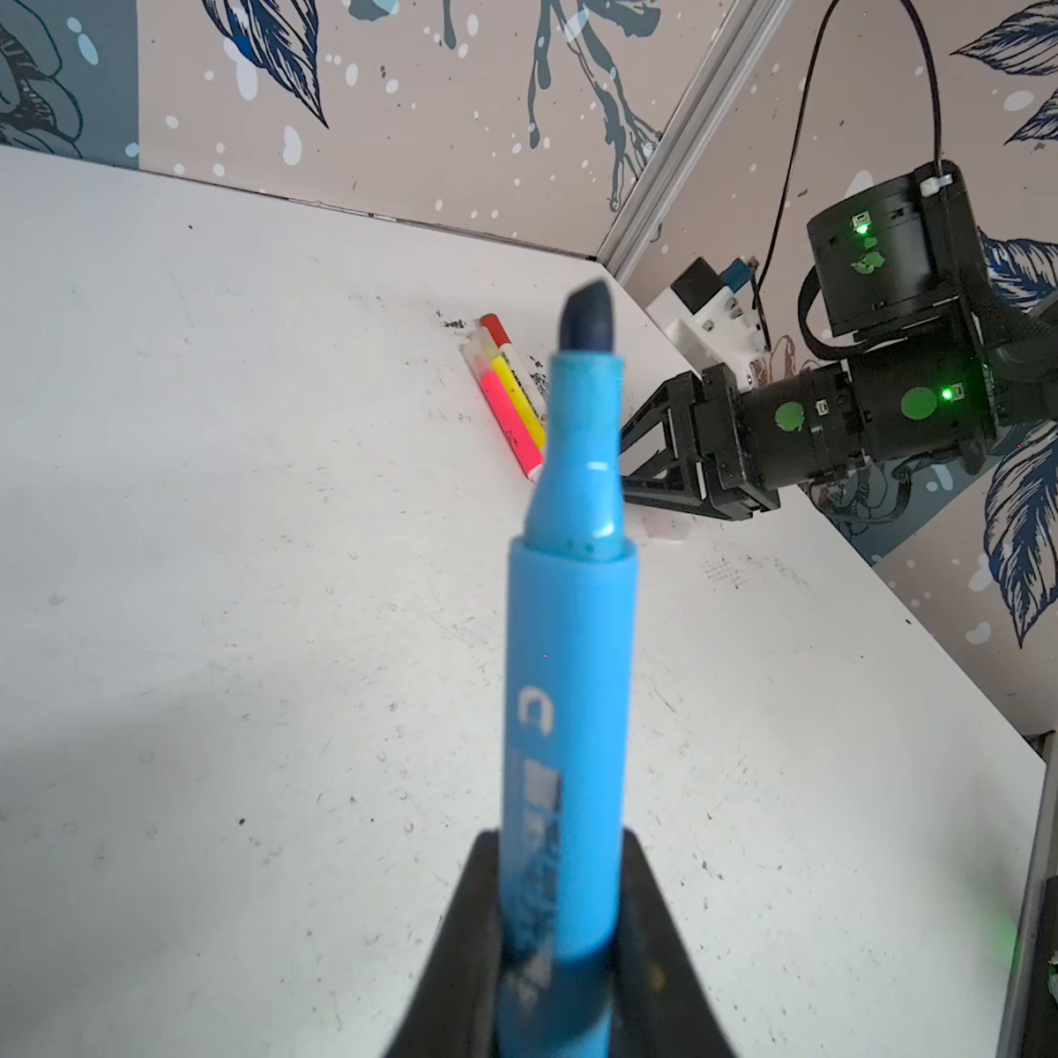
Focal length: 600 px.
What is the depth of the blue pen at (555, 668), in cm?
6.4
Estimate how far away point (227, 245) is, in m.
0.417
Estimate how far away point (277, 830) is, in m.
0.218
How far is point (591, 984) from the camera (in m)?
0.065
